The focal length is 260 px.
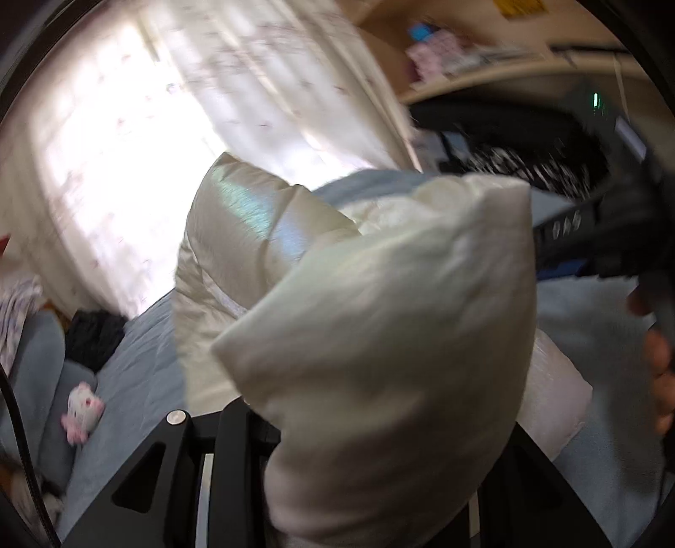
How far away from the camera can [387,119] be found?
43.03 inches

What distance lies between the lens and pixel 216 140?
3.320ft

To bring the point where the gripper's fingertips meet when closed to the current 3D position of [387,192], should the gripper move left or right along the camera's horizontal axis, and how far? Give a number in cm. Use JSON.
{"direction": "right", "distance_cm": 13.6}

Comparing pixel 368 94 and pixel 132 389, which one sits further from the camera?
pixel 368 94

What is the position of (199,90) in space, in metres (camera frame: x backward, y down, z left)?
(-0.851, -0.923, 0.648)

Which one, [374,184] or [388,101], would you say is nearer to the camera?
[374,184]

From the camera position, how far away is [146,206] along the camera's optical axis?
3.388 ft

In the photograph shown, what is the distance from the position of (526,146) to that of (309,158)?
0.972 m

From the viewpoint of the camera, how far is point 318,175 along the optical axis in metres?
1.234

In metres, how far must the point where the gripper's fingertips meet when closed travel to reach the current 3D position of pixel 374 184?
0.734

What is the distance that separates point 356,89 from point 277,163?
526mm

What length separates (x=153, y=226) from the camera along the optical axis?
3.579 ft

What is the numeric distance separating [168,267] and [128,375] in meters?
0.767

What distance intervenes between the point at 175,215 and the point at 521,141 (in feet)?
4.868

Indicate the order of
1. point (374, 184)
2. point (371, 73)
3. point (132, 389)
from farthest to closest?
point (371, 73) > point (374, 184) > point (132, 389)

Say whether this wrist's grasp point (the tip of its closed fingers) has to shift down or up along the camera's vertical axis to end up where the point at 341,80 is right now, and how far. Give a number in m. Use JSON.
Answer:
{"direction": "up", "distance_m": 0.967}

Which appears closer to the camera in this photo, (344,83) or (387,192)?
(387,192)

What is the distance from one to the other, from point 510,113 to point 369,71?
2.412 feet

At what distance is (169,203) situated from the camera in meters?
1.078

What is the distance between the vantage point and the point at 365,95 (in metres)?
0.992

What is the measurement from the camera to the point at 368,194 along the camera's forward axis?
703 mm

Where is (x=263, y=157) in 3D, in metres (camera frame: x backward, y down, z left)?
(-1.109, -0.607, 0.349)

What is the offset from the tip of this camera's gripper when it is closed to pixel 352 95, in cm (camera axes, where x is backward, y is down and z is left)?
(-83.5, -90.9, -7.9)

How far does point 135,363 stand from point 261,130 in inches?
43.69

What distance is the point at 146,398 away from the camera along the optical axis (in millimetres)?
457

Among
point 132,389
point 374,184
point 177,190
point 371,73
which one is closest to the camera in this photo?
point 132,389

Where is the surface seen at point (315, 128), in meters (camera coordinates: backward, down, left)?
(-1.063, -0.731, 0.094)
